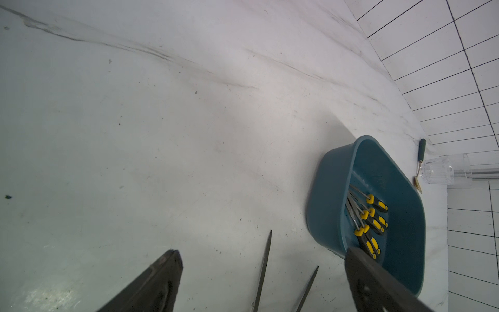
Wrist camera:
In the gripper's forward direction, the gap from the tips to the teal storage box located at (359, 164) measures 20 cm.
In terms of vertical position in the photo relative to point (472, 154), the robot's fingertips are further down.
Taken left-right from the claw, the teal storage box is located 18 cm right.
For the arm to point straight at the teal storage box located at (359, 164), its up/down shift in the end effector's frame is 6 cm down.
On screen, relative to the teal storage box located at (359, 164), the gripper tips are lower.
